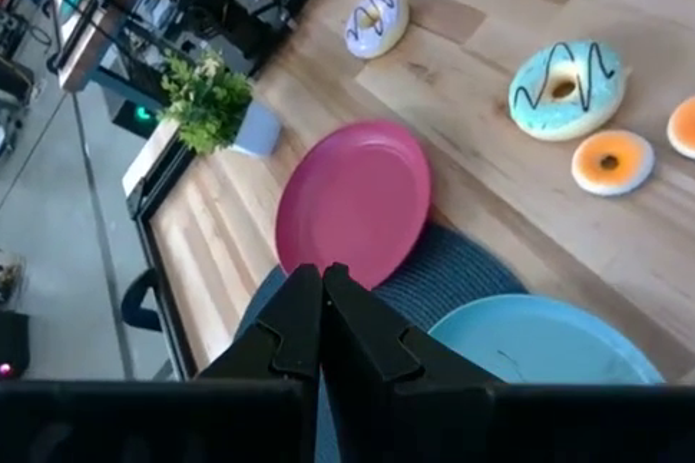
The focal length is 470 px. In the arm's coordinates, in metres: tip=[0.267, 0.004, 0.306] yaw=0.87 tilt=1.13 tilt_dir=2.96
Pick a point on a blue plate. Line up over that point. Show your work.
Blue plate: pixel (529, 336)
Spot straight below the gripper: (660, 414)
Offset right in the picture: about -0.057 m
Offset up in the picture: about 0.058 m
Picture right, in the arm's axes = (cos(yaw), sin(yaw)) = (cos(0.87), sin(0.87)) = (0.645, 0.764)
Picture up, in the arm's axes = (-sin(yaw), cos(yaw)) = (-0.764, 0.645)
Move = offset right * picture right + offset up * picture up = -0.057 * (0.645, 0.764) + 0.058 * (-0.764, 0.645) = (-0.081, -0.006) m
Target = tip + move = (0.267, 0.004) + (-0.081, -0.006) = (0.186, -0.002) m
Length of the move = sqrt((-0.081)^2 + (-0.006)^2) = 0.081 m
Lined up already (within 0.02 m)? 0.081 >= 0.02, so no
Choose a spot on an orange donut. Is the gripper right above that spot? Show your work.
Orange donut: pixel (615, 155)
Spot straight below the gripper: (660, 414)
Offset right in the picture: about 0.039 m (as if seen from straight overhead; perspective puts the point's pixel left of the landing spot)
Offset up in the picture: about 0.171 m
Picture right, in the arm's axes = (cos(yaw), sin(yaw)) = (cos(0.87), sin(0.87)) = (0.645, 0.764)
Picture up, in the arm's axes = (-sin(yaw), cos(yaw)) = (-0.764, 0.645)
Move = offset right * picture right + offset up * picture up = 0.039 * (0.645, 0.764) + 0.171 * (-0.764, 0.645) = (-0.105, 0.140) m
Target = tip + move = (0.267, 0.004) + (-0.105, 0.140) = (0.162, 0.144) m
Length of the move = sqrt((-0.105)^2 + 0.140^2) = 0.175 m
Lined up (within 0.02 m)? 0.175 >= 0.02, so no
